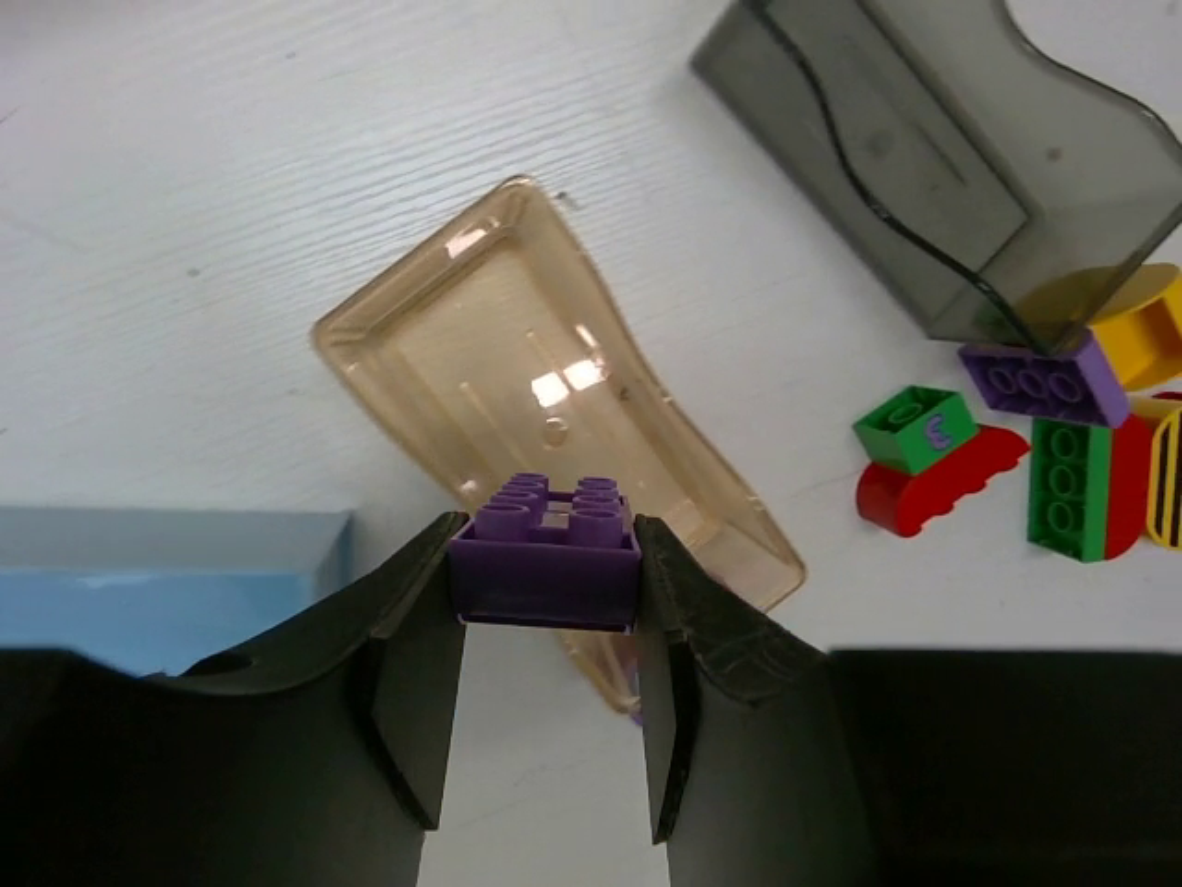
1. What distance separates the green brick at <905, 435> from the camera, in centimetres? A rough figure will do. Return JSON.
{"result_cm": 28}
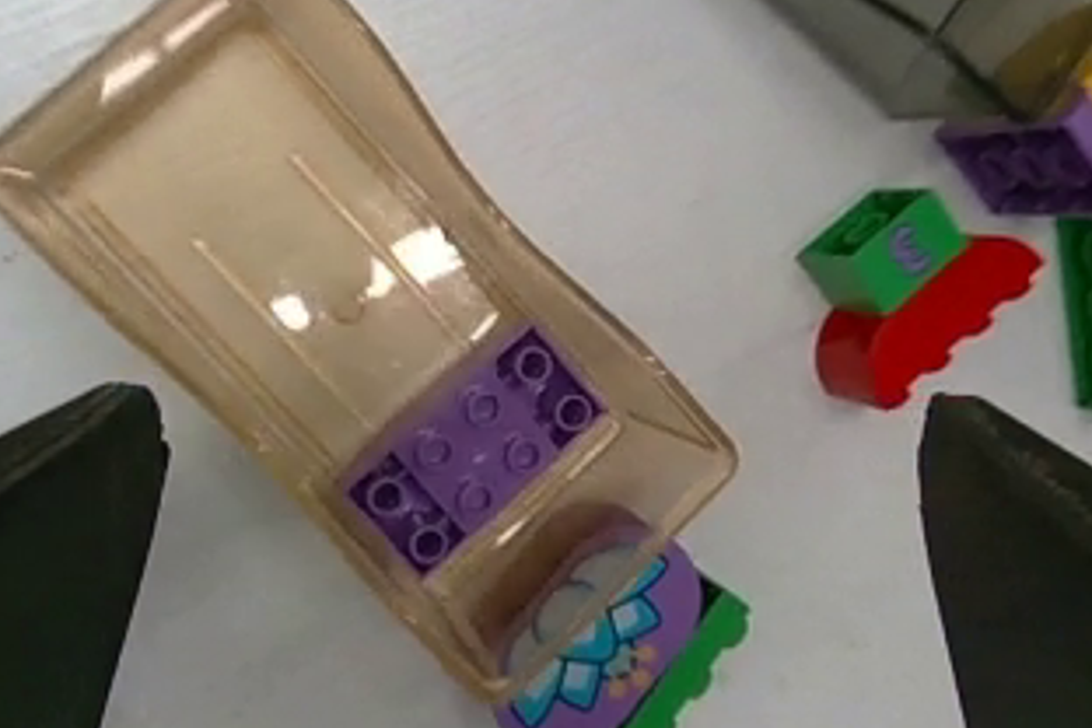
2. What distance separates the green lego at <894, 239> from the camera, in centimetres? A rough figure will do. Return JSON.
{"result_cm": 36}
